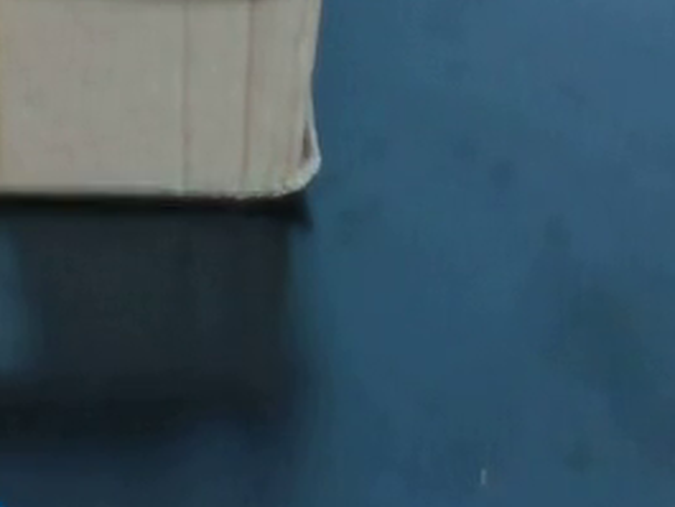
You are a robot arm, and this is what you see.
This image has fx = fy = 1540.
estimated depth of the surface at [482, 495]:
44 cm
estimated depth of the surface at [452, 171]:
55 cm
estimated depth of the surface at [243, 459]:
44 cm
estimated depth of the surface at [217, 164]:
51 cm
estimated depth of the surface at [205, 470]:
44 cm
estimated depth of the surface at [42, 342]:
47 cm
